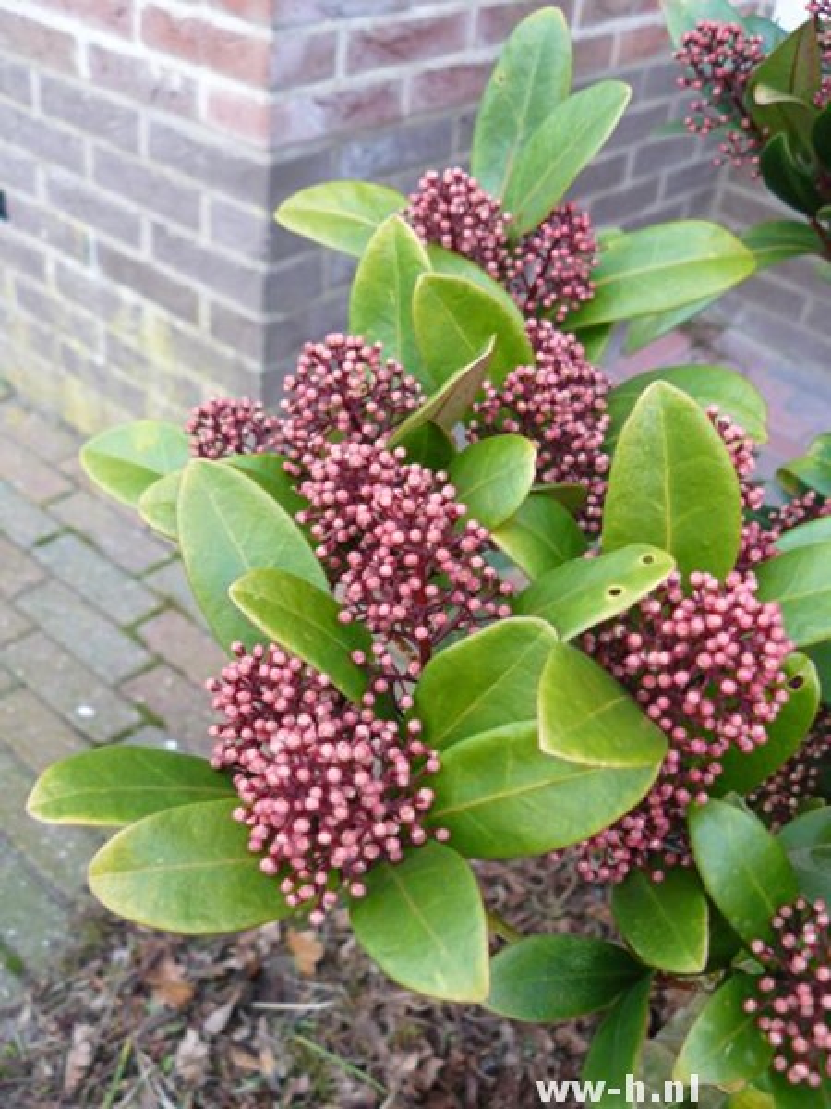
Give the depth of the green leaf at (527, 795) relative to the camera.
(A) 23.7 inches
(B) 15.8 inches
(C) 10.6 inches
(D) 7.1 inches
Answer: A
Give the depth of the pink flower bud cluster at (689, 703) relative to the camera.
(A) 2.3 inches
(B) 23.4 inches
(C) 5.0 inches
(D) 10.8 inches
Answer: B
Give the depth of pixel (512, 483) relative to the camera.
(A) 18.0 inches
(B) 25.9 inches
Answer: B
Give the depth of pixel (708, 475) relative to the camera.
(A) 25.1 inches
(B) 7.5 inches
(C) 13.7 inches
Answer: A
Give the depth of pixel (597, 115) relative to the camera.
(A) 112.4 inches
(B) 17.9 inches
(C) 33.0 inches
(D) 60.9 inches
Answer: C
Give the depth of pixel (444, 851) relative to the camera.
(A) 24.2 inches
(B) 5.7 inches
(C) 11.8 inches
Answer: A
